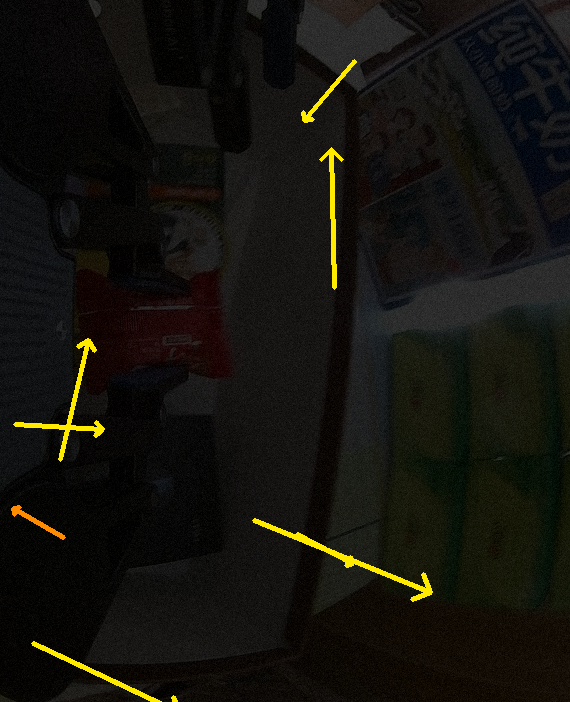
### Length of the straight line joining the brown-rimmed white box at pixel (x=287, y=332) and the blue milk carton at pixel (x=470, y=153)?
23.3 centimetres

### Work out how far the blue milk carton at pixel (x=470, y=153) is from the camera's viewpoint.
26.7 centimetres

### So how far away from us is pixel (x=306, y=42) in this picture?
40.3 centimetres

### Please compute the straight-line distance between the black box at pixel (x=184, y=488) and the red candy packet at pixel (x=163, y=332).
9.6 centimetres

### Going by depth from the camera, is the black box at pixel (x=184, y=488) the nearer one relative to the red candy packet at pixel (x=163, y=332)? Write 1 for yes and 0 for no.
0

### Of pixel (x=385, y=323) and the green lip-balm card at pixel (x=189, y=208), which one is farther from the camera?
pixel (x=385, y=323)

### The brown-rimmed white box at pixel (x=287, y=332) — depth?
20.5 centimetres

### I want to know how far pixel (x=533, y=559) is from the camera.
22.3 centimetres

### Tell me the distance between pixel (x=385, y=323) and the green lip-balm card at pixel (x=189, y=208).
24.4 centimetres

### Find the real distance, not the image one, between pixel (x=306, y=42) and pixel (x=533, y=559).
64.6 centimetres

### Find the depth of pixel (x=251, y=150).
30.0 centimetres

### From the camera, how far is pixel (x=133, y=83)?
22.9 centimetres

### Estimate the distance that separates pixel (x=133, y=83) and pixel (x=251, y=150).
12.1 centimetres

